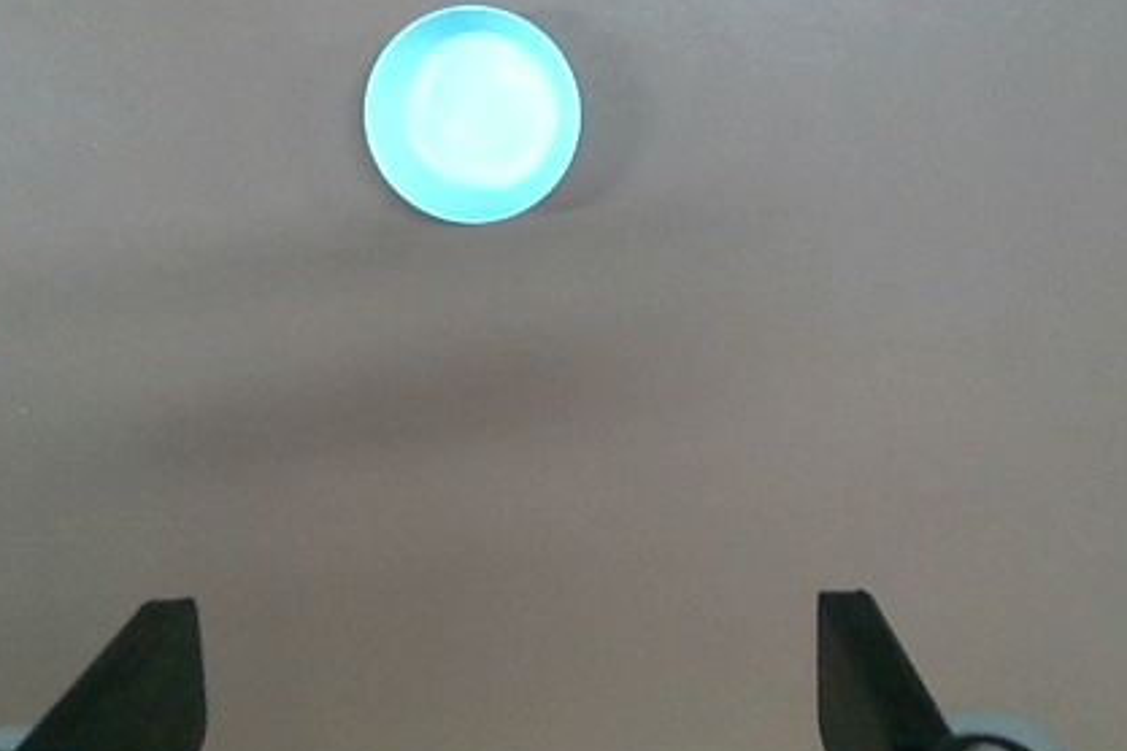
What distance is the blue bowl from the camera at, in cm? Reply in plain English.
About 59.6 centimeters.
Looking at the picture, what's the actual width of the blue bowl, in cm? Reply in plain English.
That'd be about 11.9 centimeters.
